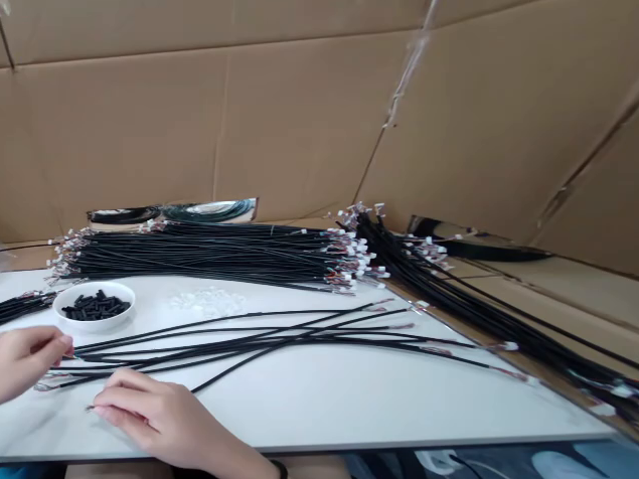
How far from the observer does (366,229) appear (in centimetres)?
73.9

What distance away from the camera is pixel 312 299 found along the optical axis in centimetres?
54.2

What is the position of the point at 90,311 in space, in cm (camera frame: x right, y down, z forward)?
(-28.7, 13.1, 36.8)

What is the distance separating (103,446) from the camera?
21.7cm

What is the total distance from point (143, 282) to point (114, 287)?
0.07 m

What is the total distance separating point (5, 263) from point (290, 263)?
1.783 ft

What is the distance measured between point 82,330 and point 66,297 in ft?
0.27

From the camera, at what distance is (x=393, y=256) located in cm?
68.2

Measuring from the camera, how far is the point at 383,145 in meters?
0.87

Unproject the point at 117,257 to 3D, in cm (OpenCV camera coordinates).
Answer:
(-32.6, 3.3, 51.2)

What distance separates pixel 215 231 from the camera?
69.5 centimetres

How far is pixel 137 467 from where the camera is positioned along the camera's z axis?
0.28 meters

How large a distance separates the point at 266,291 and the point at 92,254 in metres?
0.32

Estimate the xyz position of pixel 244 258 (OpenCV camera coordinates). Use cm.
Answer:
(-11.0, 4.0, 58.9)

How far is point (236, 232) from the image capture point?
2.323ft

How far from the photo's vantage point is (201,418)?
0.786 feet

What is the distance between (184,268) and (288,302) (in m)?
0.19
